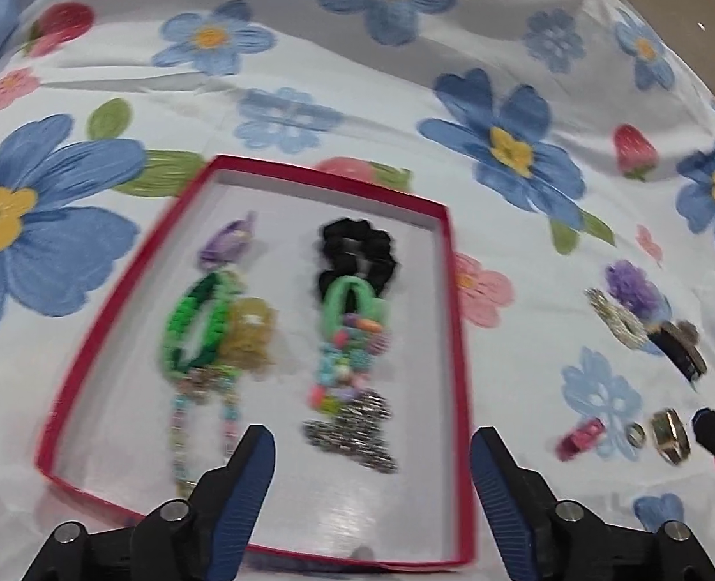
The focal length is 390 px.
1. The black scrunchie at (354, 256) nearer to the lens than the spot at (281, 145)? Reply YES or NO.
YES.
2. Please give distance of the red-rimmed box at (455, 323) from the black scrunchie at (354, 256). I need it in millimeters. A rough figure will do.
83
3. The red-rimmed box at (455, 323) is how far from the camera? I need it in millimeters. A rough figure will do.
253
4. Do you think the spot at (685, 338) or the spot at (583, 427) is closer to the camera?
spot at (583, 427)
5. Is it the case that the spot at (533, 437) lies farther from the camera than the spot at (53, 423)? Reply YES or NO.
YES.
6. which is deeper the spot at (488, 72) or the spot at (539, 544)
spot at (488, 72)
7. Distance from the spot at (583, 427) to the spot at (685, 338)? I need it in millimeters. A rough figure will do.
257
